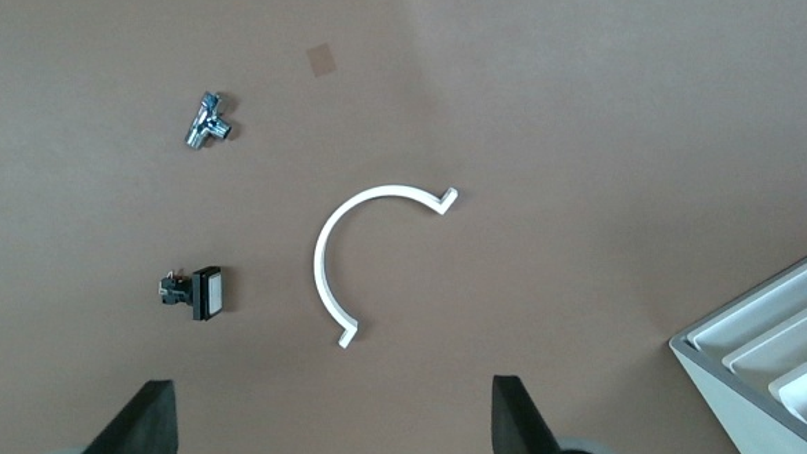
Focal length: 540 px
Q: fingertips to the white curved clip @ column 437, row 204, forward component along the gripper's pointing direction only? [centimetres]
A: Estimated 37.1 cm.
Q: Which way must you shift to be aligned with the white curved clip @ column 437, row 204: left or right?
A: Right, as far as I can tell.
